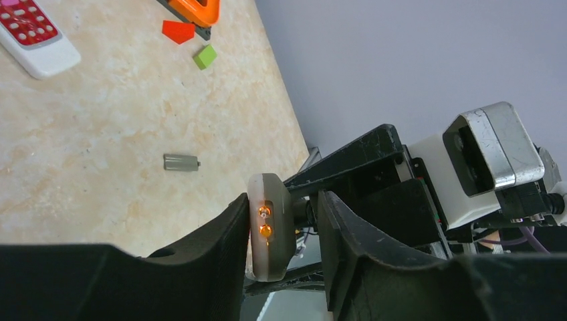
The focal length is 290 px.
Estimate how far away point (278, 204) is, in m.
0.132
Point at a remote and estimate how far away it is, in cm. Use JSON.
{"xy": [34, 40], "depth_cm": 28.3}
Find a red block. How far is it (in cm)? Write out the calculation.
Location: (178, 30)
Edge pixels: (162, 30), (193, 34)
Apparent span = sqrt((193 - 162)**2 + (34 - 30)**2) = 31 px
Real span ~ 4.9 cm
Distance = focal length * real span / apparent span = 290 * 4.9 / 31 = 45.8 cm
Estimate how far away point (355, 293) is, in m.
0.075
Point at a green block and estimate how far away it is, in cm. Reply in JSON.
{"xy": [203, 59], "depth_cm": 50.7}
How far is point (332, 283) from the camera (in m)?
0.103
